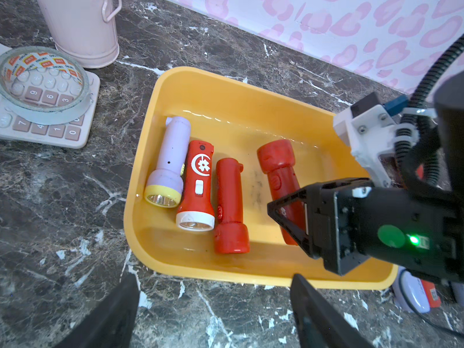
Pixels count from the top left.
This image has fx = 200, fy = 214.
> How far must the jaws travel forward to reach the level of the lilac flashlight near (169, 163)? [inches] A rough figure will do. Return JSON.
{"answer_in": 6}
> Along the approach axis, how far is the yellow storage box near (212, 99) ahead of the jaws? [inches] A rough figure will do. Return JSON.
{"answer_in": 10}
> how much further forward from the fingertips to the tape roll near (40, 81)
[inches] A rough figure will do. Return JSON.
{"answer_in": 9}
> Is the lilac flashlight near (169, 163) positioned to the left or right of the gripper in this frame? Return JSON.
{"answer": "left"}
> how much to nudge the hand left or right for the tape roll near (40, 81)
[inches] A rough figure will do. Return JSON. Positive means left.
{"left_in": 9}
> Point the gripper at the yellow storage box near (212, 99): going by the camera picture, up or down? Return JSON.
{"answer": "up"}
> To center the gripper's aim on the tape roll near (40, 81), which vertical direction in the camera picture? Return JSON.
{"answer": "up"}
